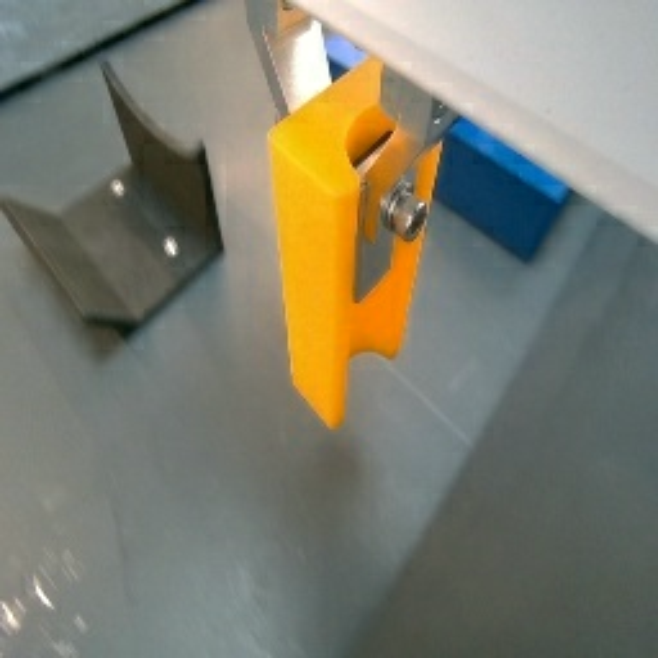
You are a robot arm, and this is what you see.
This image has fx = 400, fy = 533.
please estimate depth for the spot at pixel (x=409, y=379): 11in
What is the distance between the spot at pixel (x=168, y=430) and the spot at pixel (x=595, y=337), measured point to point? 10in
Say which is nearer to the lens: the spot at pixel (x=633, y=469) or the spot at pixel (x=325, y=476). the spot at pixel (x=633, y=469)
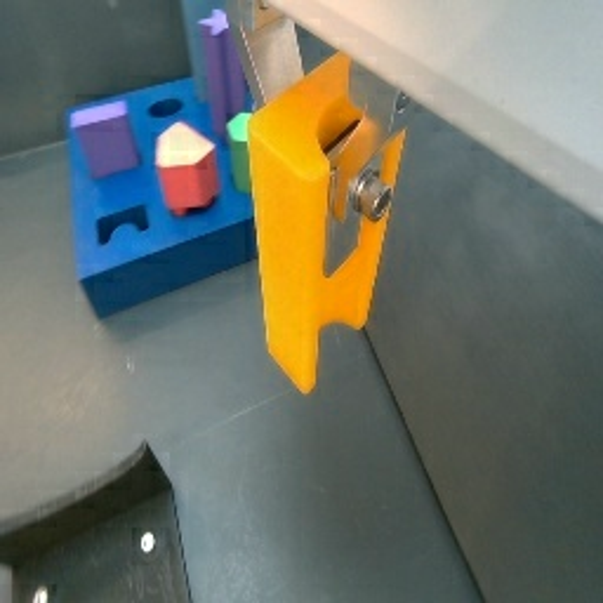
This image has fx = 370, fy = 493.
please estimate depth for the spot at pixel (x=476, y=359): 12in
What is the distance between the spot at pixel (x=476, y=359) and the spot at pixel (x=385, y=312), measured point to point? 4in
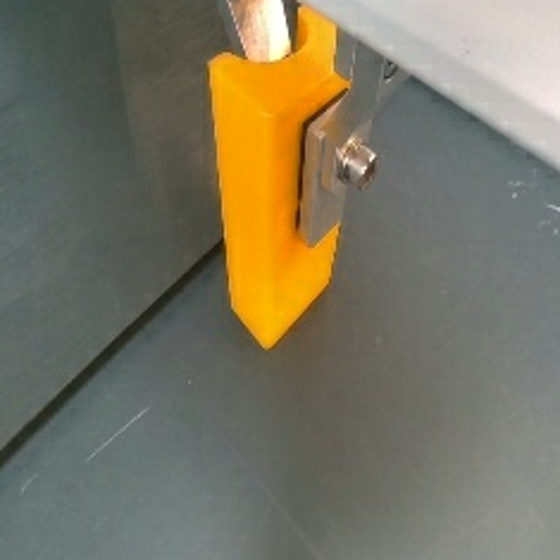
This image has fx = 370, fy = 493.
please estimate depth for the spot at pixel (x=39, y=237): 6in
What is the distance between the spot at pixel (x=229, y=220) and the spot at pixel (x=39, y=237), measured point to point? 3in
